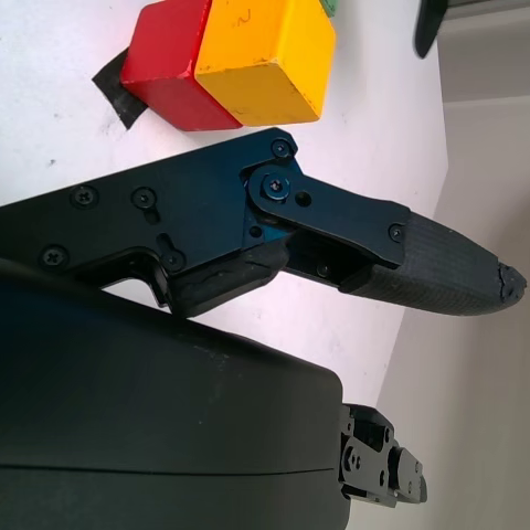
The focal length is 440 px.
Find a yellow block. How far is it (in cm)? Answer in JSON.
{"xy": [265, 57], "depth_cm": 18.1}
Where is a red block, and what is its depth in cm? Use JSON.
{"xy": [157, 72], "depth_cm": 20.9}
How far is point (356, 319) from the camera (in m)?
0.596
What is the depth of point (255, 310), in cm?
36.3
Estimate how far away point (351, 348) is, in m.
0.593
